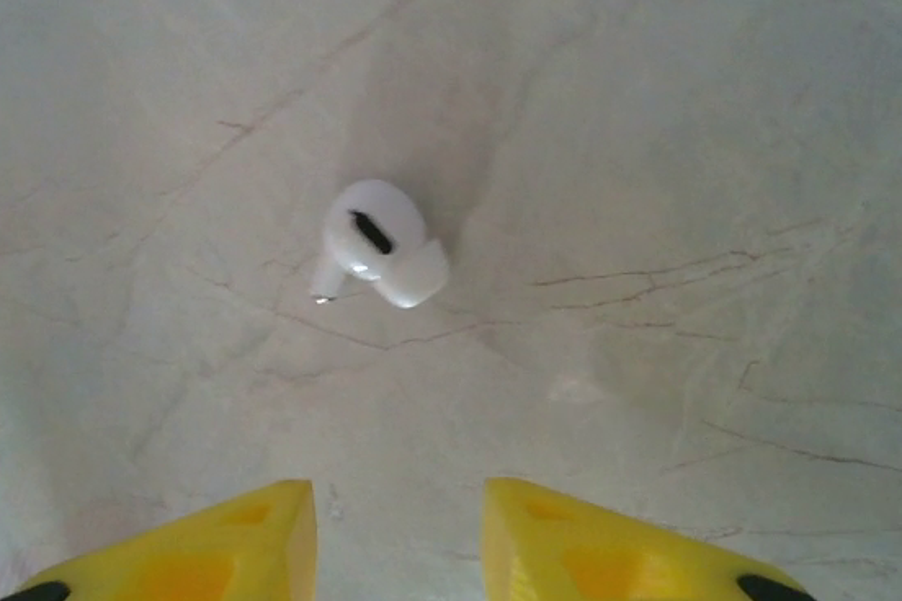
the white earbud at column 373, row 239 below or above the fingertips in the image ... above
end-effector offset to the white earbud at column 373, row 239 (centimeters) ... left: 0.4, then up: 2.9, then forward: 3.1
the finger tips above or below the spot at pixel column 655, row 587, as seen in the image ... above
